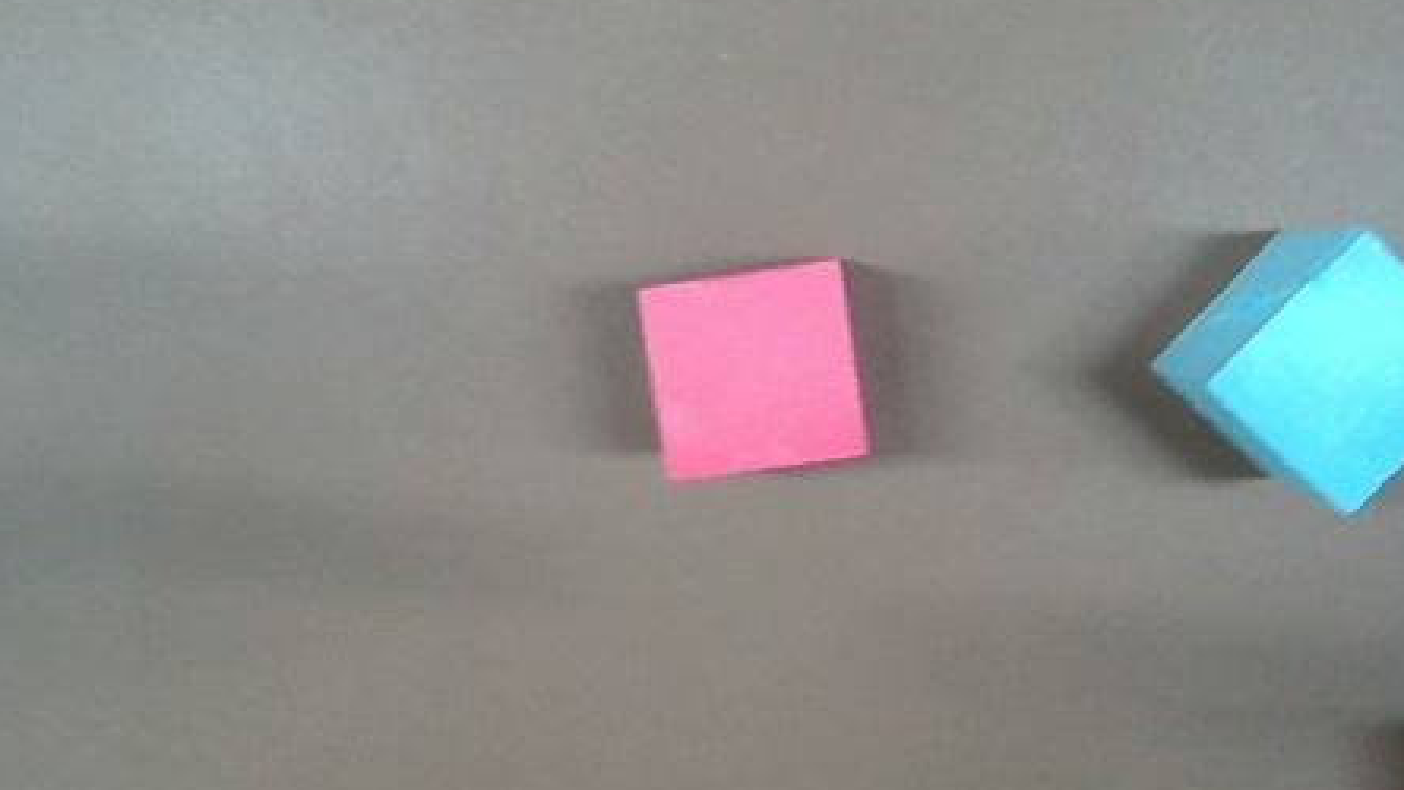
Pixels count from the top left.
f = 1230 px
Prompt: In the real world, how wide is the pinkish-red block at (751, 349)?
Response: 2.3 in

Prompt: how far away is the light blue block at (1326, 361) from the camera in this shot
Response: 13.8 in

